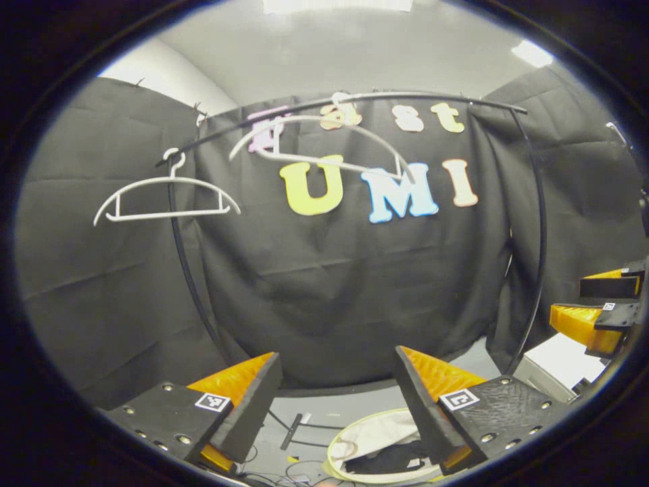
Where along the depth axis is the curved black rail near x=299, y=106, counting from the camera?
Close to 35cm.
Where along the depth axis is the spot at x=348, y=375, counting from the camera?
Close to 99cm.
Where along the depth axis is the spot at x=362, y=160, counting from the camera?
Close to 100cm.
